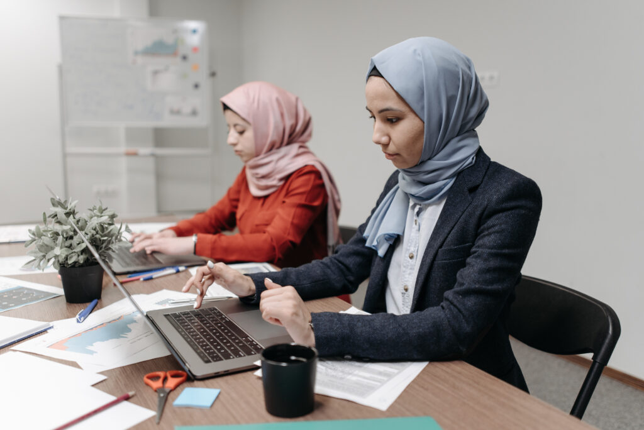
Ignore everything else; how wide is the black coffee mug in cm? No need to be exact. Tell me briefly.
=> I'd say 7 cm.
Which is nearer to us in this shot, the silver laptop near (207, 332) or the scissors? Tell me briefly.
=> The scissors is closest.
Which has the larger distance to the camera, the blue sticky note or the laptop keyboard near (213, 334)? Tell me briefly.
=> The laptop keyboard, I'd say.
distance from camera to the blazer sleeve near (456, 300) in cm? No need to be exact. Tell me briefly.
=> 112 cm.
